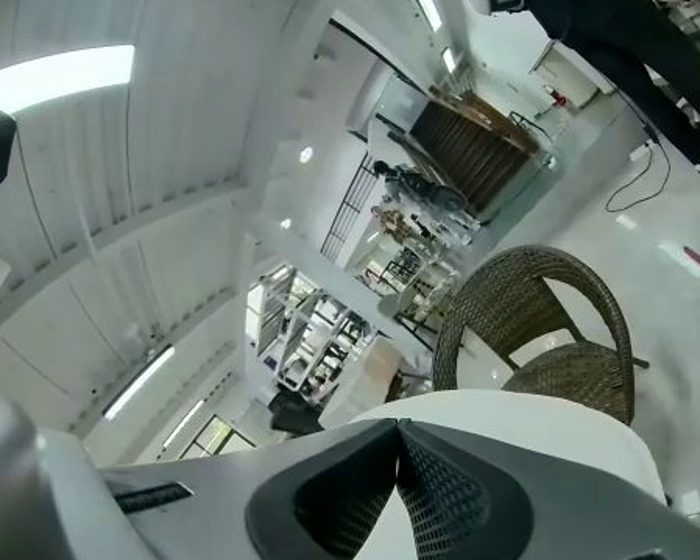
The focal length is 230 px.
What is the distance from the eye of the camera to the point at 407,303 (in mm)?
1874

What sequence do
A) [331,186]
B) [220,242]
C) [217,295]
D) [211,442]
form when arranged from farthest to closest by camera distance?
[331,186]
[211,442]
[217,295]
[220,242]

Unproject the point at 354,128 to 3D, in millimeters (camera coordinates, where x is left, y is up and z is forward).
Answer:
(8, 4014, 5801)

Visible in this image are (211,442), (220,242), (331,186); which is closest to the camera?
(220,242)

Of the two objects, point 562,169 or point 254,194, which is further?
point 254,194

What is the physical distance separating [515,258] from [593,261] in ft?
3.136

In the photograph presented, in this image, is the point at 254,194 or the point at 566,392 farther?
the point at 254,194

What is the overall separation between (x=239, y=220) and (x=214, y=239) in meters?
0.361

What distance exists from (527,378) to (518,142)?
3223mm

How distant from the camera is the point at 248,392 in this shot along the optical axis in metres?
4.896

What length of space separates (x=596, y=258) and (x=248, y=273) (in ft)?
11.959

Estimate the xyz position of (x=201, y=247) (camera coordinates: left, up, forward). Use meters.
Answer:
(1.654, 0.378, 2.514)

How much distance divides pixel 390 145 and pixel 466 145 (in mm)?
1345

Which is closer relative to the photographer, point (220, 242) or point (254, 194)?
point (254, 194)

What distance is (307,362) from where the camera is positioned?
3013 millimetres

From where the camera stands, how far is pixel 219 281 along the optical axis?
3.175 metres

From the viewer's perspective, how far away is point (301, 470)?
2.38 inches

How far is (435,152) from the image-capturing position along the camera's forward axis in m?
4.166

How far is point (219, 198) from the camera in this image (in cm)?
208.7

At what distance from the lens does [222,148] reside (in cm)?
191.5

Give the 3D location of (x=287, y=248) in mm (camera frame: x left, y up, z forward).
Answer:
(656, 328, 2499)

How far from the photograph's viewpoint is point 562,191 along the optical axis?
1188 millimetres

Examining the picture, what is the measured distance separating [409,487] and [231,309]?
4.219m
